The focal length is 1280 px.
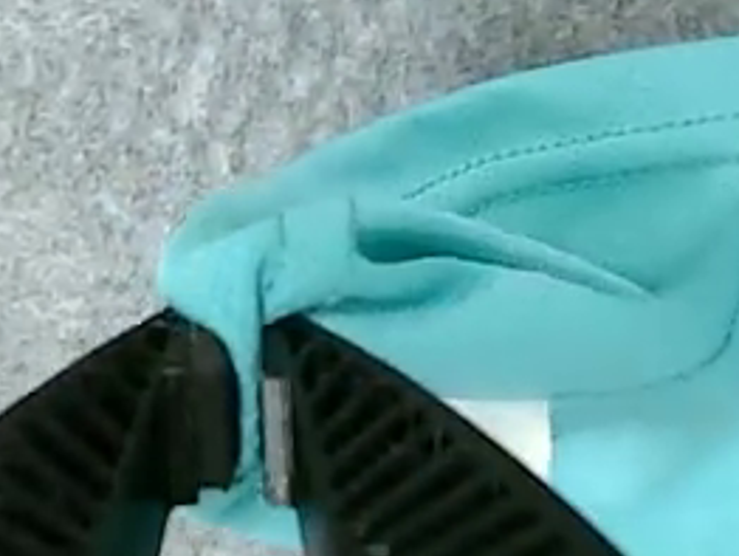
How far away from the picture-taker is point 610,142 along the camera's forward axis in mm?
184

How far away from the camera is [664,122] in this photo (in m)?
0.185

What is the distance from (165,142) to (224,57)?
18 millimetres

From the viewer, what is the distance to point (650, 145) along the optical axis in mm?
185

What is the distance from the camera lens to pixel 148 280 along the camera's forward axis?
8.62 inches

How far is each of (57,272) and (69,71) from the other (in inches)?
1.38

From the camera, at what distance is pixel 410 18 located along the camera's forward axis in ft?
0.673

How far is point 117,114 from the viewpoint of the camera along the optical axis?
0.209 meters

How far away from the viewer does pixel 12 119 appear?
20.9 cm

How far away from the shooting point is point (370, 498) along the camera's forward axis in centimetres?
10.4

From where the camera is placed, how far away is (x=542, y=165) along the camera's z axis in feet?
0.595

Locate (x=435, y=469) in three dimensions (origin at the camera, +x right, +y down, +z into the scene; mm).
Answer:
(5, 15, 107)

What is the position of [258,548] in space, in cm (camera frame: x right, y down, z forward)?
(-2.0, 4.8, 23.5)

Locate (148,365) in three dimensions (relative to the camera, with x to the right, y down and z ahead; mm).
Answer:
(-21, 8, 120)
